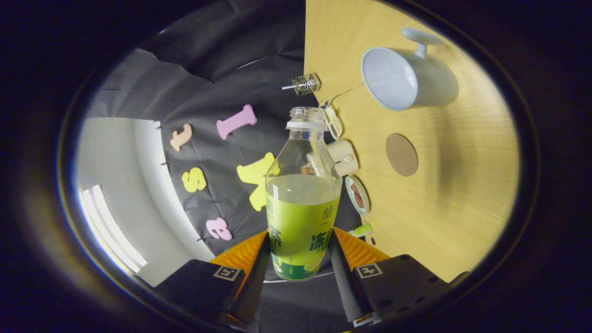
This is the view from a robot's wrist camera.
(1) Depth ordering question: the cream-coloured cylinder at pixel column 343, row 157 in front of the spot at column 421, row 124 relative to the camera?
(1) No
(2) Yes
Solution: 1
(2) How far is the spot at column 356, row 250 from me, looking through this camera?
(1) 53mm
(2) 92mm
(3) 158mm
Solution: 2
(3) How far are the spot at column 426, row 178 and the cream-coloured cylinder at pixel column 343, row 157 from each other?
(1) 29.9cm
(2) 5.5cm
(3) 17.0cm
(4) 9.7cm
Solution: 1
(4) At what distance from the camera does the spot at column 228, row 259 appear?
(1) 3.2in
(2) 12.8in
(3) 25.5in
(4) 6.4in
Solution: 1
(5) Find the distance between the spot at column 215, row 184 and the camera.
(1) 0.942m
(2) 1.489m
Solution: 1
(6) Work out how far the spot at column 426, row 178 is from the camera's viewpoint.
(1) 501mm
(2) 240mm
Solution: 2
